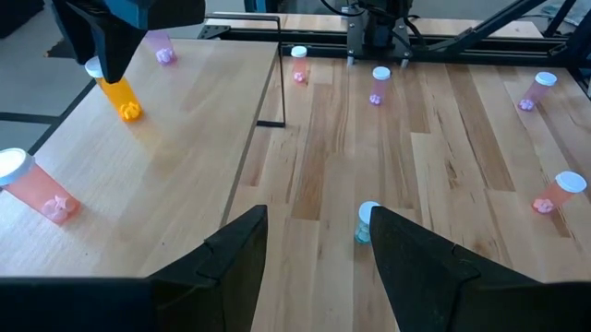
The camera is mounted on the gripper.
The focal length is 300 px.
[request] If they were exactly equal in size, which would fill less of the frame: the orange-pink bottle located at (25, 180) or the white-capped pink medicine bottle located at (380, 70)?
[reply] the white-capped pink medicine bottle
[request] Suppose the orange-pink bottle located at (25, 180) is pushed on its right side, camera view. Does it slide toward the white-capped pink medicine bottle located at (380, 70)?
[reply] no
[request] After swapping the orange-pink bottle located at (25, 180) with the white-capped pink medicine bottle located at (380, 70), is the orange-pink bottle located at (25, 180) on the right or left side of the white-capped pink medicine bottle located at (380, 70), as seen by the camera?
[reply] right
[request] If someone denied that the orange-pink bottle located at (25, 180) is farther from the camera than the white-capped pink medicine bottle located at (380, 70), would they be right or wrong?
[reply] right
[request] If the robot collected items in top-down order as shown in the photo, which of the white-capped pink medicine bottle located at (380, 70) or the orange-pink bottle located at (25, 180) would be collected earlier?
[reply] the white-capped pink medicine bottle
